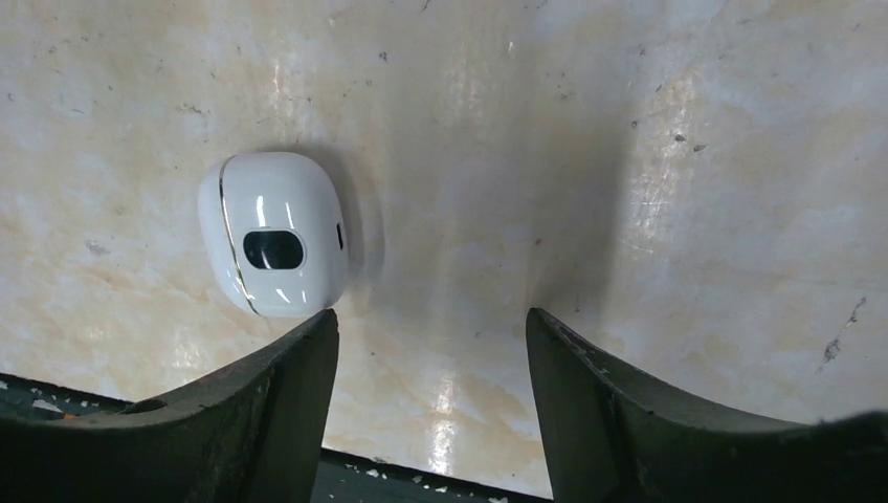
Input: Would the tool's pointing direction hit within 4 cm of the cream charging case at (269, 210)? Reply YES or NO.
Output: NO
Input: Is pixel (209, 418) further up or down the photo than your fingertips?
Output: down
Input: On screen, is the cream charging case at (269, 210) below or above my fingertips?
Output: above
